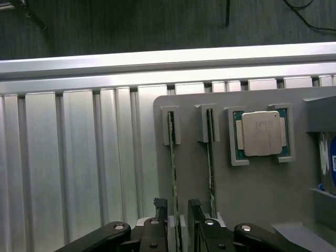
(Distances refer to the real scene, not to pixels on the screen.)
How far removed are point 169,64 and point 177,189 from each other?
0.433ft

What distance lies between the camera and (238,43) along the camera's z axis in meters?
1.097

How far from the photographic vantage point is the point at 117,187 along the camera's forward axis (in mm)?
217

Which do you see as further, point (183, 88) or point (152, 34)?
point (152, 34)

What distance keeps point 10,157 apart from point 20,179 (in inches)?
1.02

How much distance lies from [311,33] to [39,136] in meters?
1.395

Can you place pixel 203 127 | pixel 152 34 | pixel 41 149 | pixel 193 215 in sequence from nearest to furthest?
pixel 193 215 < pixel 203 127 < pixel 41 149 < pixel 152 34

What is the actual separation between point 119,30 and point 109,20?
0.238 feet

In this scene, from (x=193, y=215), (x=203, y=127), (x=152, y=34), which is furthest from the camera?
(x=152, y=34)

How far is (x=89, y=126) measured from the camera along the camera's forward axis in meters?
0.217

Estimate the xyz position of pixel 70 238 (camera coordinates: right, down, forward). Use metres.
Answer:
(-0.102, 0.116, 0.215)

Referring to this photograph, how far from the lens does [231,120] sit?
0.203 metres

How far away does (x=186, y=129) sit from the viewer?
0.213m

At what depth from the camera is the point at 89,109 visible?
218mm

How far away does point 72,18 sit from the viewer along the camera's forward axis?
1064 mm

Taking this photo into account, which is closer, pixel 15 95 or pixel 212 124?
pixel 212 124

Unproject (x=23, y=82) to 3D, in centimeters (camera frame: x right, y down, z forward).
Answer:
(-15.2, -4.9, 21.6)

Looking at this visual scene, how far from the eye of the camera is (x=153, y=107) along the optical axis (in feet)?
0.705

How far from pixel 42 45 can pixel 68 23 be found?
0.175 metres

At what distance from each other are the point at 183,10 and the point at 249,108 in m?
1.063

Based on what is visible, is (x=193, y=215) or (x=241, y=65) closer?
(x=193, y=215)

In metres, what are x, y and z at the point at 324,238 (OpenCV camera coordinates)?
(0.166, 0.116, 0.216)

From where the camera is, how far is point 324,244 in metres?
0.180
